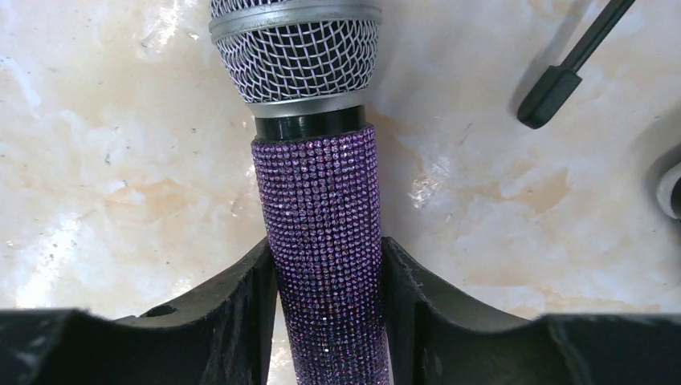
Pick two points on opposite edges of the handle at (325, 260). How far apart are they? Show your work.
True span ≈ 3.6 cm
Endpoints: (275, 266), (381, 254)
Span in pixels = √((381 - 275)² + (266 - 254)²) = 107 px
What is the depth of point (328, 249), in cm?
10.9
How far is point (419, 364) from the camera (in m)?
0.079
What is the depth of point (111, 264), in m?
0.160
